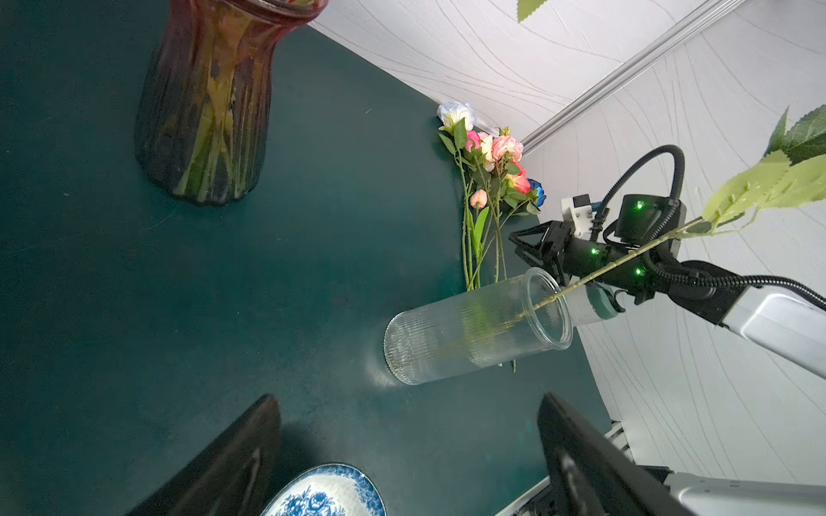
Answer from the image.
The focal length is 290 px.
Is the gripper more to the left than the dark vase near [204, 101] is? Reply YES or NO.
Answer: NO
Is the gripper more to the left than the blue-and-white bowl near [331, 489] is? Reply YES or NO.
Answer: NO
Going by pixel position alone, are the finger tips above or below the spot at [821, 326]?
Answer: below
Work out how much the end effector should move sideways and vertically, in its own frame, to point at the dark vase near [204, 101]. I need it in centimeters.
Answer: left by 15.2 centimeters / up by 8.3 centimeters
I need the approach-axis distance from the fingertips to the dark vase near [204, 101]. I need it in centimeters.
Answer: 17.6 centimeters
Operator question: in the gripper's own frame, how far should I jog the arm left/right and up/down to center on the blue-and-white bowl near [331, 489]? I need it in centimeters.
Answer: left by 6.7 centimeters / down by 19.8 centimeters
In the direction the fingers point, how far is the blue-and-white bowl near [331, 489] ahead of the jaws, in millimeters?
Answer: 72 millimeters
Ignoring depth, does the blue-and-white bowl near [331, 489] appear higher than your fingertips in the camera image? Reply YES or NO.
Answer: NO
